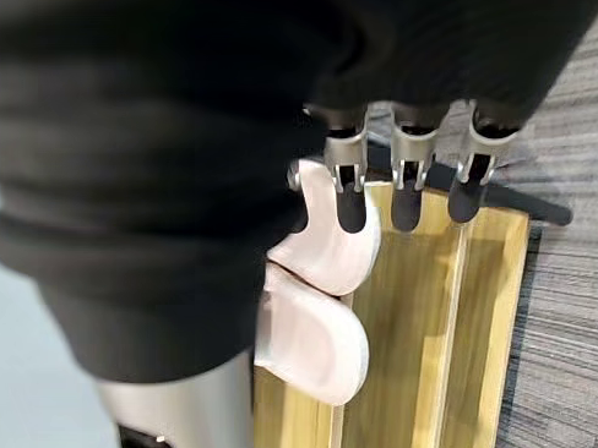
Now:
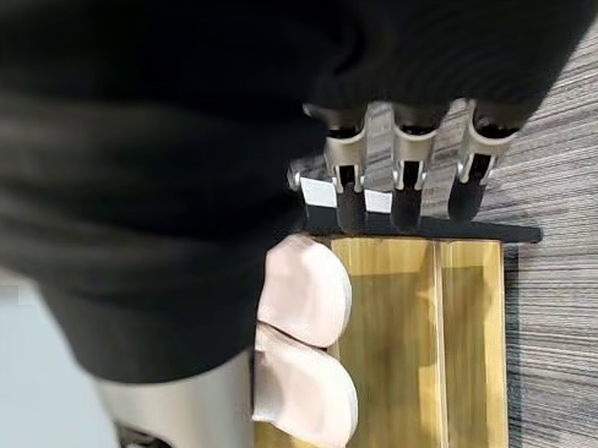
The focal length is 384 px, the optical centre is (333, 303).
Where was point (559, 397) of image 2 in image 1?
[556, 386]
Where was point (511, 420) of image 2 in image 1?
[503, 402]
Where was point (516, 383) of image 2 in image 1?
[514, 367]
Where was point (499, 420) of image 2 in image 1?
[493, 400]
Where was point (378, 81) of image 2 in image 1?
on the gripper
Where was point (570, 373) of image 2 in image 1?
[572, 364]
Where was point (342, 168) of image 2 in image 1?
on the gripper
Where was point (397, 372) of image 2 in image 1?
[401, 338]
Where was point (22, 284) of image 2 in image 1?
hidden
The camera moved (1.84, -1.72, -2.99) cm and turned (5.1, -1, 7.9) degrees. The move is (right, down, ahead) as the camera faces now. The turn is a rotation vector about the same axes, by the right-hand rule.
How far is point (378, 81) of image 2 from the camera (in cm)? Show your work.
In image 1: it moves with the camera, so can't triangulate
Estimated depth ~ 6.3 cm
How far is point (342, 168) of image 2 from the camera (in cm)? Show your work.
In image 1: it moves with the camera, so can't triangulate
Estimated depth ~ 16.2 cm
